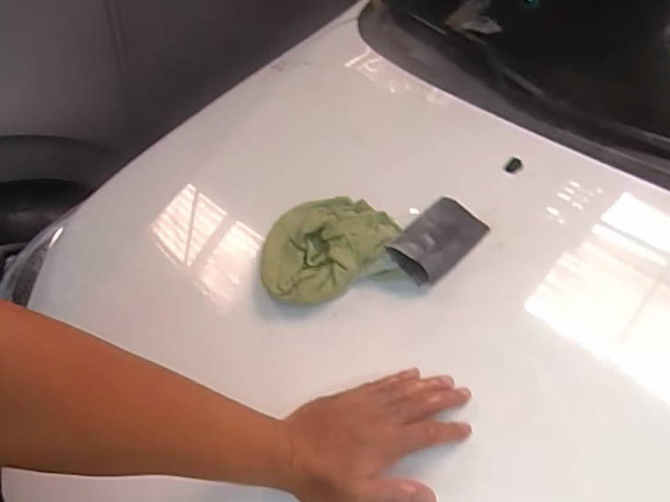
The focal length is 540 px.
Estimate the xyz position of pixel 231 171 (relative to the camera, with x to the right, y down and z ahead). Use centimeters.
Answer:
(-18.8, -14.5, 97.8)

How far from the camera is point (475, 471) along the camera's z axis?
470 millimetres

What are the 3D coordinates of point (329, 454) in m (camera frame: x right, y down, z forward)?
(-0.004, 0.165, 0.437)

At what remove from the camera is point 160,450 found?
363mm

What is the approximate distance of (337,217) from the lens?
24.78 inches

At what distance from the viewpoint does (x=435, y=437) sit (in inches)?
17.78

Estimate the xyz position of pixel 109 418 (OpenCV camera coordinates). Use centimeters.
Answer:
(-14.0, 10.4, 33.6)

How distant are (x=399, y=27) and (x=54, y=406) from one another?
3.174 feet

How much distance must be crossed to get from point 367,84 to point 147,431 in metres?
0.661

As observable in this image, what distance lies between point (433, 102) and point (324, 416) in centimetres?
52.8

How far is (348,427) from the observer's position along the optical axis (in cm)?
45.5

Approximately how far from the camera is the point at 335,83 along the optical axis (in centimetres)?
88.5

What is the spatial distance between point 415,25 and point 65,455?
3.191 feet

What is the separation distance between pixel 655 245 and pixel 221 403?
216.0 centimetres

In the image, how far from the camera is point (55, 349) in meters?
0.313

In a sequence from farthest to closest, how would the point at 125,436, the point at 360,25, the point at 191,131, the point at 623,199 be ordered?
the point at 623,199 → the point at 360,25 → the point at 191,131 → the point at 125,436

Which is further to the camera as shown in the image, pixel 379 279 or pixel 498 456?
pixel 379 279

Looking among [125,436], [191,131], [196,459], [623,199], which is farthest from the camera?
[623,199]

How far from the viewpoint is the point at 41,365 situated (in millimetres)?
305

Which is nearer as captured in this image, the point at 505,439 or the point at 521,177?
the point at 505,439

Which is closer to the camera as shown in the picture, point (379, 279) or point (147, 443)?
point (147, 443)

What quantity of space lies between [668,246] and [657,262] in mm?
91

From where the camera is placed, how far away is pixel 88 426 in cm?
32.5
